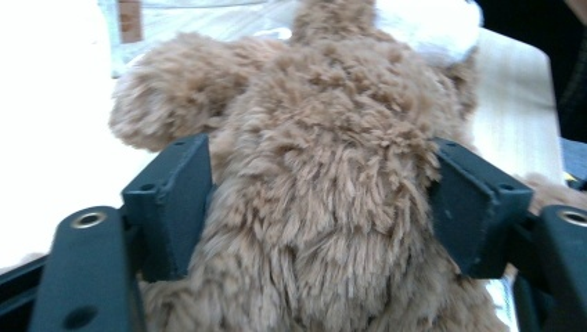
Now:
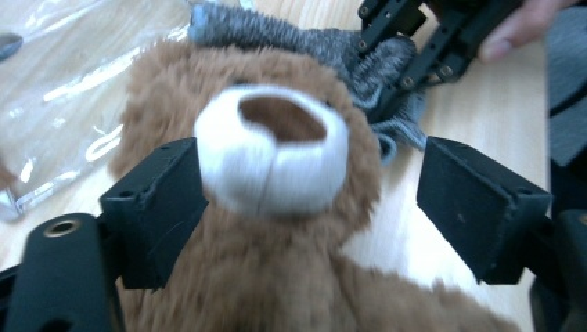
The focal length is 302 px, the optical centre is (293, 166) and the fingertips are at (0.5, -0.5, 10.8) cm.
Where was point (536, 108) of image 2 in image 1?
[550, 122]
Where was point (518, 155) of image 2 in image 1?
[541, 154]
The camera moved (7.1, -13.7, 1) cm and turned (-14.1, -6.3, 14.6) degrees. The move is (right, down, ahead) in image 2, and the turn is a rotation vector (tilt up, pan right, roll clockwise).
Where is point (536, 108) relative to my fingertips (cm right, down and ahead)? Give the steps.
Match in image 1: (550, 122)
Lens distortion: small
Without the rotation = (550, 122) rotated by (14.1, 6.3, -14.6) degrees = (611, -54)
Parallax in y = -54 - 108 = -162 px
Pixels from centre = -54 - 166 = -220 px
Depth = (focal length · move down - pixels from centre · move ahead) / parallax = (302 · (-13.7) - (-220) · 1) / (-162) = (-4137.4 - (-220)) / (-162) = -3917.4 / (-162) = 24.2 cm
Right of the camera ≈ 19.7 cm
Down from the camera ≈ -4.7 cm
Offset = (right, down, depth) - fingertips = (19.7, -4.7, 24.2) - (0.5, -0.5, 10.8) = (19.2, -4.2, 13.4) cm
Between the fingers? no
